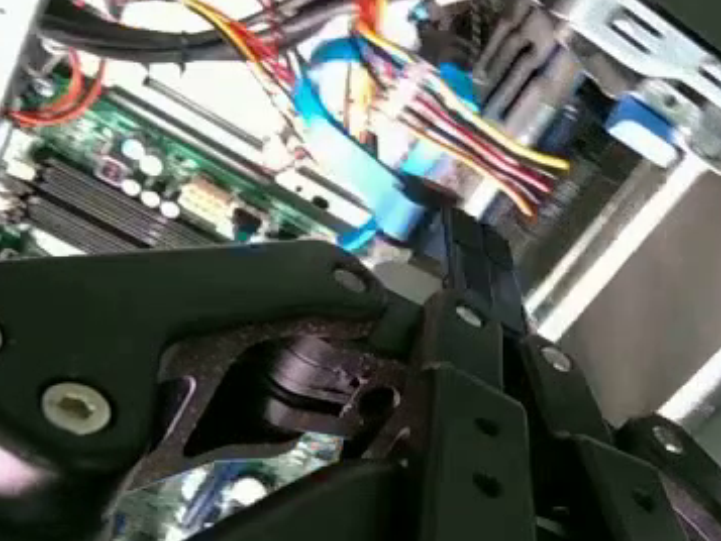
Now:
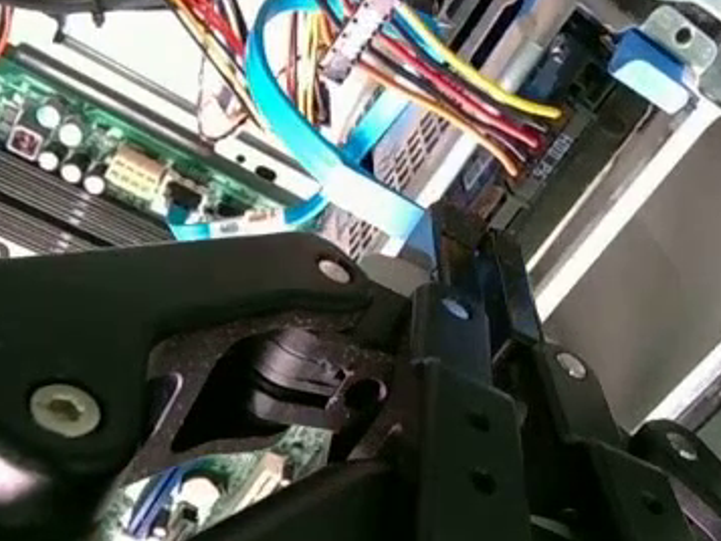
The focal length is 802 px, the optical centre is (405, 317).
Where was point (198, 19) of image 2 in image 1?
[266, 70]
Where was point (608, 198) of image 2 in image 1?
[610, 235]
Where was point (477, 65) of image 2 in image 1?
[503, 121]
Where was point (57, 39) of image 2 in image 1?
[145, 82]
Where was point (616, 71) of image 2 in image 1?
[613, 130]
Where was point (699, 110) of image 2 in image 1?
[687, 163]
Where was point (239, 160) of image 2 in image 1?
[297, 190]
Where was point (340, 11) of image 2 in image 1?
[384, 79]
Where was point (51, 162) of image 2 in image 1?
[133, 188]
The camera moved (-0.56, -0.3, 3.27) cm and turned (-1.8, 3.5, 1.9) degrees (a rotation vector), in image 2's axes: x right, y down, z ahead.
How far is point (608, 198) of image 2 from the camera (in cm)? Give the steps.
In image 1: (610, 235)
Lens distortion: small
With the camera's turn undone = (610, 235) rotated by (1.8, -3.5, -1.9) degrees = (556, 205)
Disparity in x = 556 - 608 = -52 px
Pixels from centre = 556 - 405 = 151 px
Depth = (focal length * move right - pixels from centre * move ahead) / disparity = (802 * (-0.56) - 151 * 3.27) / (-52) = (-449.12 - 493.77) / (-52) = -942.89 / (-52) = 18.1 cm
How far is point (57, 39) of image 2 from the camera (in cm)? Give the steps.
In image 1: (145, 82)
Lens distortion: small
With the camera's turn undone = (145, 82) rotated by (1.8, -3.5, -1.9) degrees = (78, 59)
Disparity in x = 78 - 57 = 21 px
Pixels from centre = 78 - 405 = -327 px
Depth = (focal length * move right - pixels from centre * move ahead) / disparity = (802 * (-0.56) - (-327) * 3.27) / 21 = (-449.12 - (-1069.29)) / 21 = 620.17 / 21 = 29.5 cm
